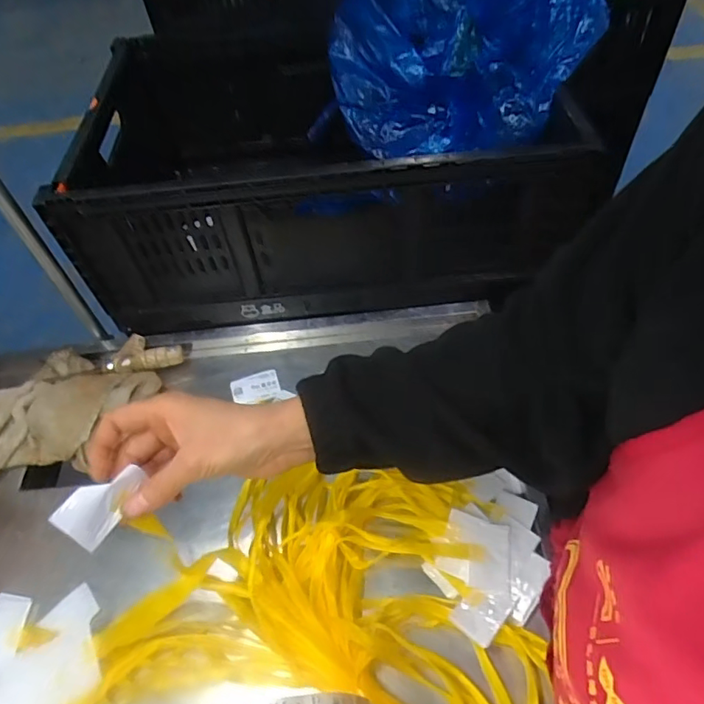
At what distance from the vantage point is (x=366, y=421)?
38.1 centimetres

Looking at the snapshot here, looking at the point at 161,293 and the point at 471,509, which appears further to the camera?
the point at 161,293

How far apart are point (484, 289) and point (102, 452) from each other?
1.646 ft

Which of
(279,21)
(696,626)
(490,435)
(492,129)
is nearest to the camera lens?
(696,626)

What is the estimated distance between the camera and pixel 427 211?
1.950 ft

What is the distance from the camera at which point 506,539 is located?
533 mm

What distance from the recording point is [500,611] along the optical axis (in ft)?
1.66

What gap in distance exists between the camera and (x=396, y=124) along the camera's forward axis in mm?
687

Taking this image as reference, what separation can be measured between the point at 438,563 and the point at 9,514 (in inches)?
18.96

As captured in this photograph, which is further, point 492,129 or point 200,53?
point 200,53

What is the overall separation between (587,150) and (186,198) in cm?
42.1

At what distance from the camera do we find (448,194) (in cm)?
57.1

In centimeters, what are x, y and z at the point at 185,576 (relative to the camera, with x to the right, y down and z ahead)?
(-15.2, 20.5, 48.9)

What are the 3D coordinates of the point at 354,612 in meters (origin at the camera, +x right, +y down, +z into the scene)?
(0.003, 0.253, 0.522)

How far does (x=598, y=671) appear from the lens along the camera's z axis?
24.5 centimetres

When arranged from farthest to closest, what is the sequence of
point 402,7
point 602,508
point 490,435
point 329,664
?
point 402,7, point 329,664, point 490,435, point 602,508

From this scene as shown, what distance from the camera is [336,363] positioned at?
1.323 feet

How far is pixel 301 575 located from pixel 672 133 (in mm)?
1577

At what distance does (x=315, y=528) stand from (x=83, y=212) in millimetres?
410

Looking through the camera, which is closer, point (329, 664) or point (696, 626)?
point (696, 626)

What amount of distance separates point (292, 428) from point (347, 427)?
39mm

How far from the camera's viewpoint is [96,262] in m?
0.62

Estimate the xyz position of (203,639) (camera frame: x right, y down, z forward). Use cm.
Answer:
(-14.1, 27.2, 51.1)
